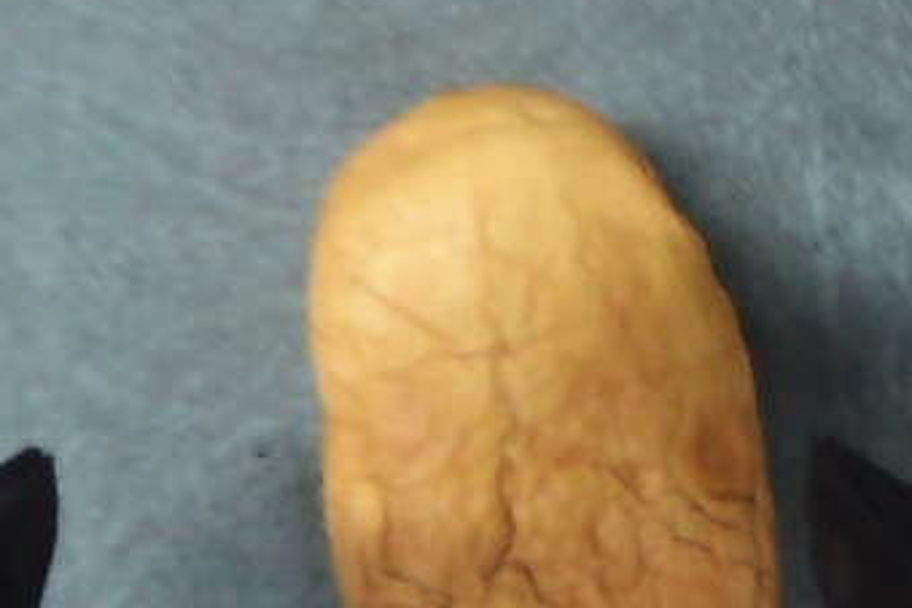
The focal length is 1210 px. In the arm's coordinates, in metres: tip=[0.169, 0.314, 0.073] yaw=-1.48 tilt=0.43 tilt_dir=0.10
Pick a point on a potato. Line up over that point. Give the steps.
Potato: at (547, 496)
Spot straight below the gripper: (438, 470)
Error right in the image ≈ 0.012 m
Error up in the image ≈ -0.003 m
Image right, in the arm's axes = (cos(yaw), sin(yaw)) = (cos(-1.48), sin(-1.48)) = (0.091, -0.996)
Image up, in the arm's axes = (-sin(yaw), cos(yaw)) = (0.996, 0.091)
Move = error right × image right + error up × image up = 0.012 × (0.091, -0.996) + (-0.003) × (0.996, 0.091) = (-0.002, -0.012) m
Target = tip + move = (0.169, 0.314) + (-0.002, -0.012) = (0.167, 0.302) m
Length of the move = √((-0.002)² + (-0.012)²) = 0.012 m
Lined up before the move (within 0.02 m)? 0.012 < 0.02, so yes
